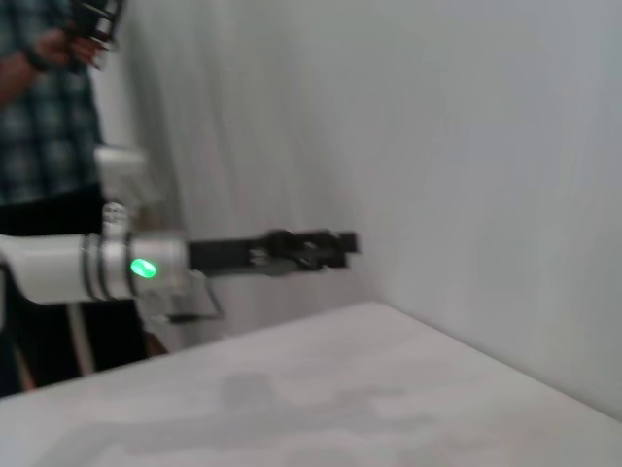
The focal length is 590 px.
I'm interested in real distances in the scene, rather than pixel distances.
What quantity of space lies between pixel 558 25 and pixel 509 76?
0.074 m

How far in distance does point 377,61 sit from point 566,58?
30.5cm

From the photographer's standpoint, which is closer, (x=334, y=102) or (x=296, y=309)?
(x=334, y=102)

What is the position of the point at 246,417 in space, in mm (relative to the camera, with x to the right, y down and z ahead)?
(-79, 202, 652)

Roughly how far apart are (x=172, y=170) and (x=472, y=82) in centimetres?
129.3

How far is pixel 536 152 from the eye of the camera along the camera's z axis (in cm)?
61.8

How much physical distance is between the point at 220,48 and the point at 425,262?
0.739m

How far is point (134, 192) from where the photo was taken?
530 mm

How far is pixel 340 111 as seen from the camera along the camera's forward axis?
927mm

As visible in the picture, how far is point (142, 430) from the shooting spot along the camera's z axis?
0.650 m

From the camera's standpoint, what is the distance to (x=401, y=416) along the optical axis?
626 millimetres

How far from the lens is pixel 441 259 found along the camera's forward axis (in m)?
0.789

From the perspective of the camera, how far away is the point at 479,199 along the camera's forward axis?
704 millimetres

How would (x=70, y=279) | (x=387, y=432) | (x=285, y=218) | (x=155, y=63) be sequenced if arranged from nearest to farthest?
(x=70, y=279) → (x=387, y=432) → (x=285, y=218) → (x=155, y=63)

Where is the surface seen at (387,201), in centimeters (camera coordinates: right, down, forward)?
(10.3, -4.9, 86.9)

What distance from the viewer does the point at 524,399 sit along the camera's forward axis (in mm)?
641

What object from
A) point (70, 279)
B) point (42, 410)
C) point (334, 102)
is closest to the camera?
point (70, 279)

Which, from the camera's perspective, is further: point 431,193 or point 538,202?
point 431,193

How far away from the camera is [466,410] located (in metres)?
0.628

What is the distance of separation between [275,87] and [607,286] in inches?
28.14

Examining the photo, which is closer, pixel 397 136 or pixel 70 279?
pixel 70 279

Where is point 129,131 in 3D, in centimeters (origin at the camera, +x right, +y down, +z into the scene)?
(-63.5, -34.9, 200.1)

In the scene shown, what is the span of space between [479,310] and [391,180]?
226 mm
